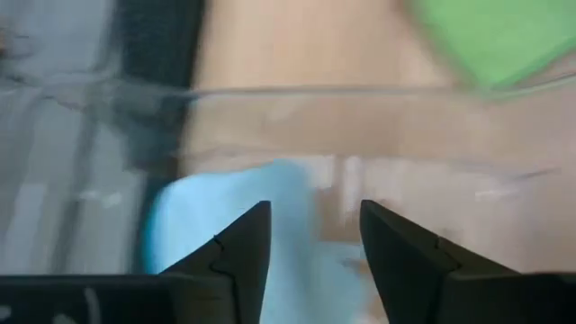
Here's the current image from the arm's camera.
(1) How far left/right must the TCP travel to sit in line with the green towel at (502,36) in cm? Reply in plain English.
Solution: Measured sideways from the fingers, the position of the green towel at (502,36) is 11.7 centimeters to the right.
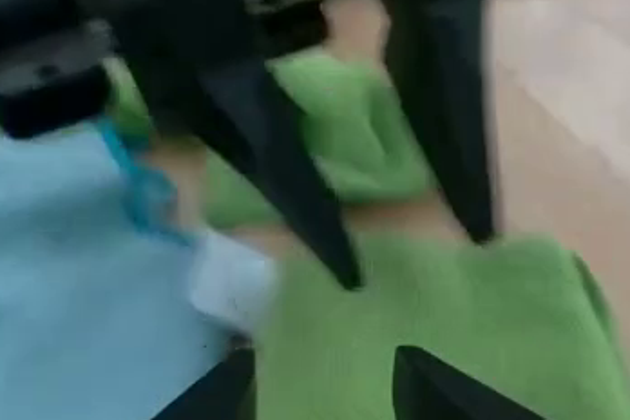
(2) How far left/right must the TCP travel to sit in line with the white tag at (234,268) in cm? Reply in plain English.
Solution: Measured sideways from the fingers, the position of the white tag at (234,268) is 2.3 centimeters to the left.
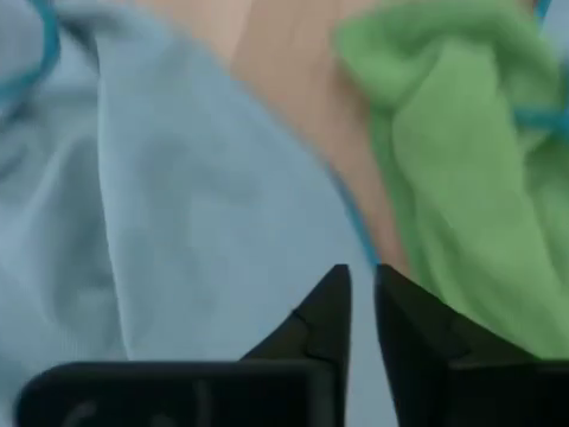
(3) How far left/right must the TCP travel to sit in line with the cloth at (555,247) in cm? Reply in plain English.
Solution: Measured sideways from the fingers, the position of the cloth at (555,247) is 10.0 centimeters to the right.
